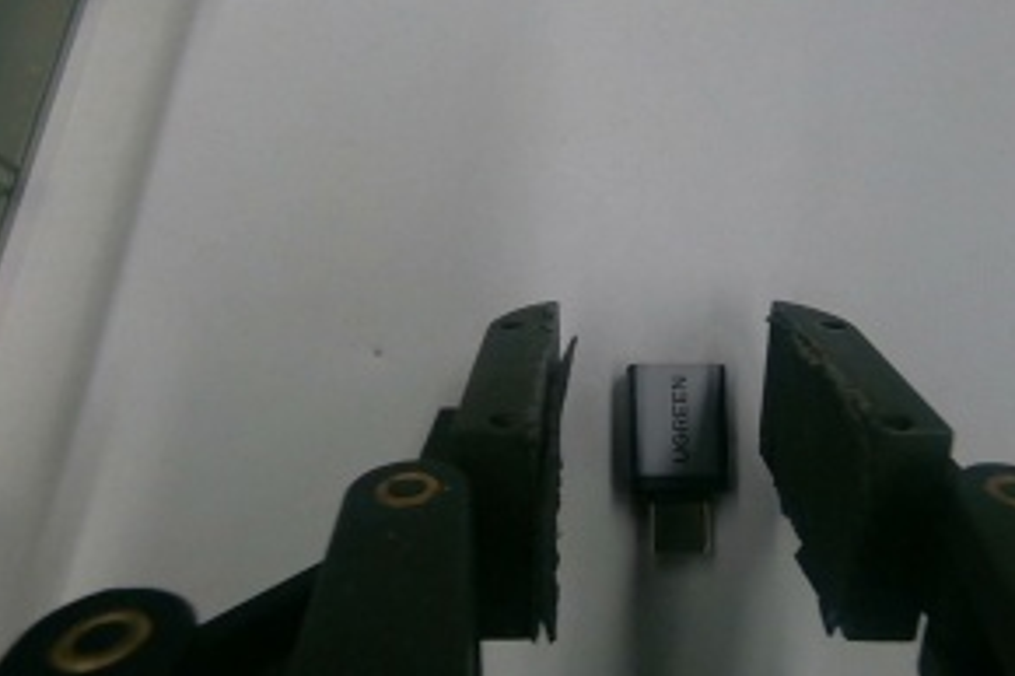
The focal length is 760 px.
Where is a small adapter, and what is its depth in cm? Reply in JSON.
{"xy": [677, 394], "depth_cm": 10.9}
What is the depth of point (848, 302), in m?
0.121
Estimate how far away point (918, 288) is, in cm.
12.2
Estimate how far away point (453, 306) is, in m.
0.120
